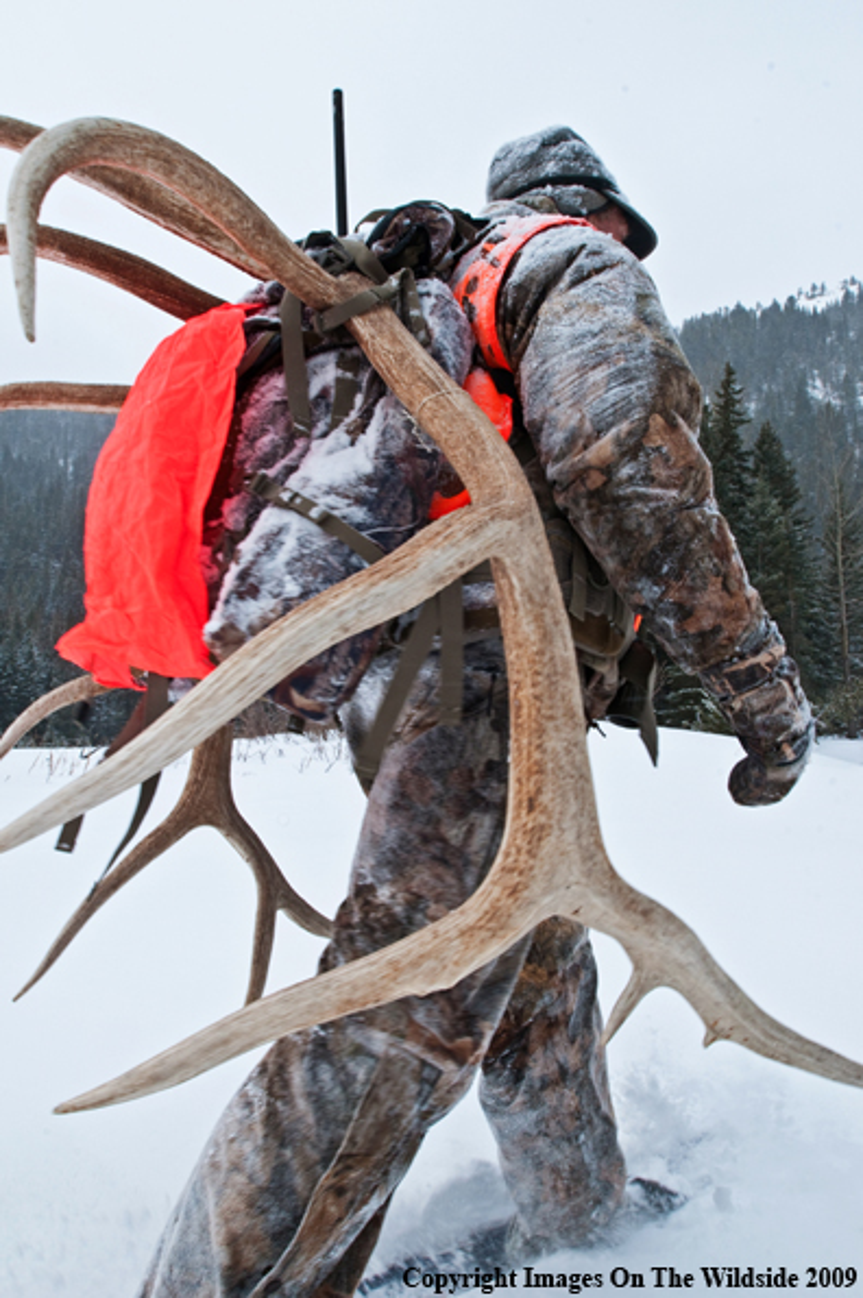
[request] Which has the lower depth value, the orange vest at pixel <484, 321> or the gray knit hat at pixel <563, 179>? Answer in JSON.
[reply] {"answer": "orange vest"}
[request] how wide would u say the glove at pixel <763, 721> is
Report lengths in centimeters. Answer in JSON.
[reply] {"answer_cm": 10.3}
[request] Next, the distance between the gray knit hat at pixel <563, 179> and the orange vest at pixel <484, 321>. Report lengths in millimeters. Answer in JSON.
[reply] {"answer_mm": 374}
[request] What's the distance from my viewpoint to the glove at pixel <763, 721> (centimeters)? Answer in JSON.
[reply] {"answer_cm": 130.7}
